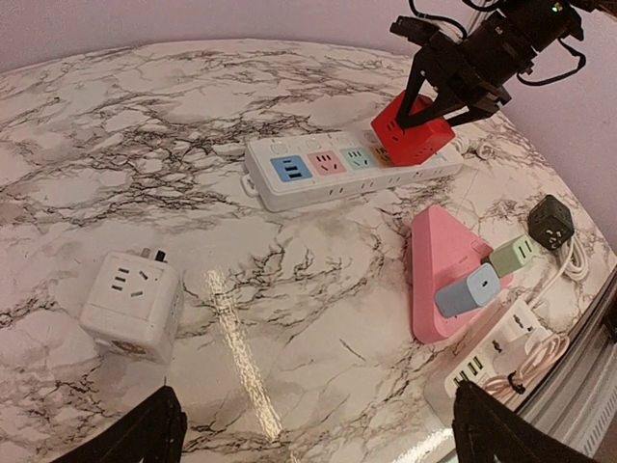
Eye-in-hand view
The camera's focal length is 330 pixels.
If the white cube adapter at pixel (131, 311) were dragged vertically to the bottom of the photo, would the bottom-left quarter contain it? yes
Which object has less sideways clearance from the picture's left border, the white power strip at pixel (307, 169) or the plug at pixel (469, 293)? the white power strip
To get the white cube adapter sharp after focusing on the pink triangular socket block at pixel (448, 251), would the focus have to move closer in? yes
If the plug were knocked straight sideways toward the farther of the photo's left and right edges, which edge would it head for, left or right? left
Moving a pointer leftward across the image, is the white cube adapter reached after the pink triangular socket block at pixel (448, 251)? yes
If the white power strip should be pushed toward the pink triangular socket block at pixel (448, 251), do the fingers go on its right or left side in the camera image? left
